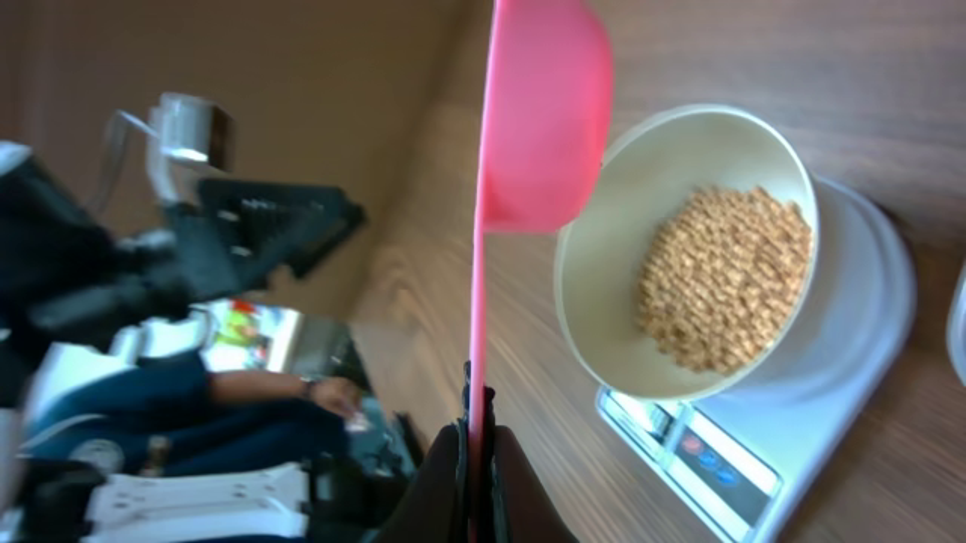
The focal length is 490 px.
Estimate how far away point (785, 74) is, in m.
0.339
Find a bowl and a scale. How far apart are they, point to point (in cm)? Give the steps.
Bowl: at (702, 145), depth ≈ 30.0 cm
Scale: at (735, 447), depth ≈ 29.4 cm
Offset in the image plane ≈ 18.5 cm
Depth offset = 30.0 − 29.4 = 0.6 cm
Straight-line distance = √(offset in the image plane² + depth offset²) = √(18.5² + 0.6²) = 18.5 cm
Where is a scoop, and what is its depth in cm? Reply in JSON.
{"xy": [551, 61], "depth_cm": 11.8}
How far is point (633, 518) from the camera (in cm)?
37.0
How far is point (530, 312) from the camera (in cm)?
53.1
